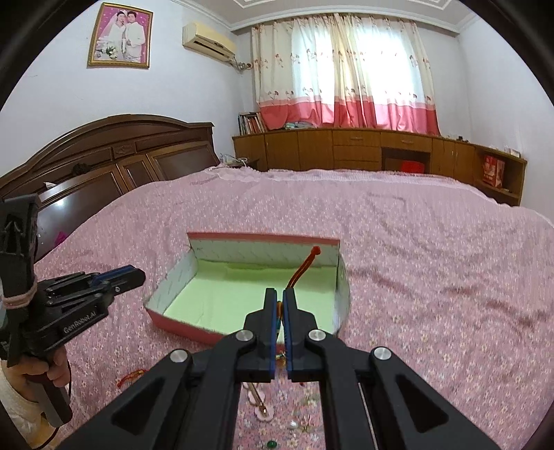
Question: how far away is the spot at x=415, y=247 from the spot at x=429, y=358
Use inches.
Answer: 9.8 inches

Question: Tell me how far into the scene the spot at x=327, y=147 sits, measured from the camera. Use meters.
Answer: 2.014 meters

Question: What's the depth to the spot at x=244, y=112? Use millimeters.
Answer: 2271 millimeters

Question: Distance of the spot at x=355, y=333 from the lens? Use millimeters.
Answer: 246 millimeters

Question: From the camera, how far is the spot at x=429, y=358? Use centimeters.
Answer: 17.7 centimeters

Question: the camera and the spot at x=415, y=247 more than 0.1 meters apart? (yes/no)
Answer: yes

